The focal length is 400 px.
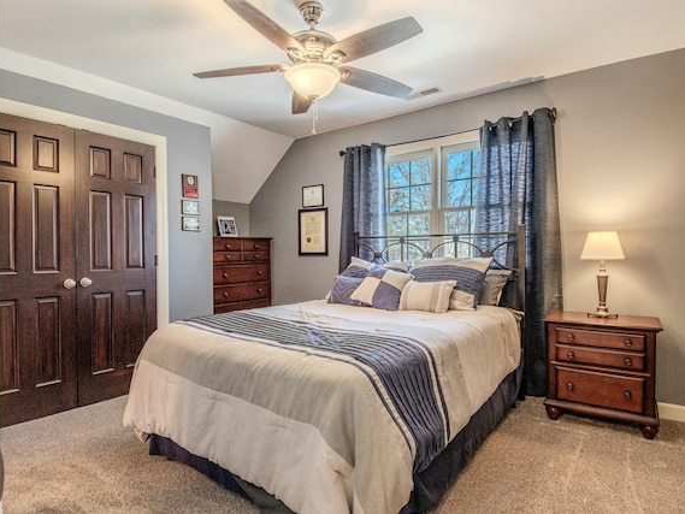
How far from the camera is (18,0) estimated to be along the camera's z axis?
219 centimetres

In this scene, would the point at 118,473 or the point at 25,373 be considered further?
the point at 25,373

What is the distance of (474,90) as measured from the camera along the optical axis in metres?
3.50

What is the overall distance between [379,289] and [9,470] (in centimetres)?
249

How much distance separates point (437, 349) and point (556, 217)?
1911 mm

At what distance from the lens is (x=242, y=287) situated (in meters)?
4.70

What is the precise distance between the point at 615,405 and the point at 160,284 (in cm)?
361

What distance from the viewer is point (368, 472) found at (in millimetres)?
1362

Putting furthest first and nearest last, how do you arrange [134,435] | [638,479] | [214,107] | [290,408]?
[214,107]
[134,435]
[638,479]
[290,408]

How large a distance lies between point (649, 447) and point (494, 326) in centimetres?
110

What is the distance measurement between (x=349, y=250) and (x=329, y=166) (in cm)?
106

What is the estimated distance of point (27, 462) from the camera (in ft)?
7.36

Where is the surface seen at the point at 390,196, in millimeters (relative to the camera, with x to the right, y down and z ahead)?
(507, -634, 4223)

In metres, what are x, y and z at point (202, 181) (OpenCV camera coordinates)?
(-1.38, -0.75, 3.96)

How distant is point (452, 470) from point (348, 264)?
2574 mm

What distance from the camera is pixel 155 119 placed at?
3595mm

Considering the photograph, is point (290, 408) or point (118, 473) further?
point (118, 473)

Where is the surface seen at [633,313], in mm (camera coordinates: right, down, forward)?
(2136, 414, 2945)

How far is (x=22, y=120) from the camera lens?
2.83 metres

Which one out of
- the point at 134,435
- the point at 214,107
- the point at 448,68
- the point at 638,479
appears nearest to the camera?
the point at 638,479

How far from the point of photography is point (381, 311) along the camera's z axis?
118 inches

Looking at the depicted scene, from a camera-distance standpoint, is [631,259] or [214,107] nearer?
[631,259]

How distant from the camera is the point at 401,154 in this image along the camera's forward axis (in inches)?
162
